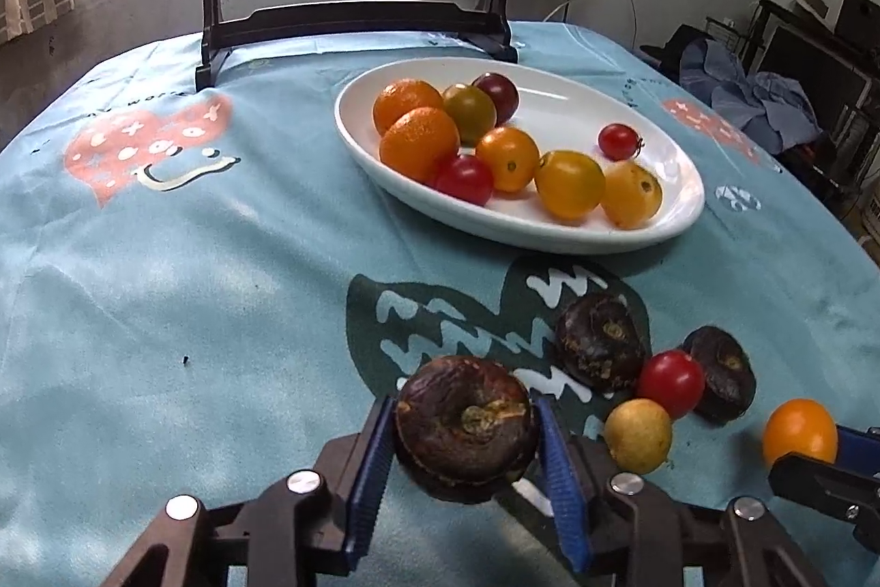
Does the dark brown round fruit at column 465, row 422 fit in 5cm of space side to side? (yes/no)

yes

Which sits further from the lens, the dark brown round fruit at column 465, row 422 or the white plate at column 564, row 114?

Looks like the white plate.

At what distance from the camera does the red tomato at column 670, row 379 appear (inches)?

Approximately 5.9in.

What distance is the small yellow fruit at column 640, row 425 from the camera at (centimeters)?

Maybe 13.7cm.

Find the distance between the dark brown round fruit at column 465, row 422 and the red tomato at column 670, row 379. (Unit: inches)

About 3.6in.

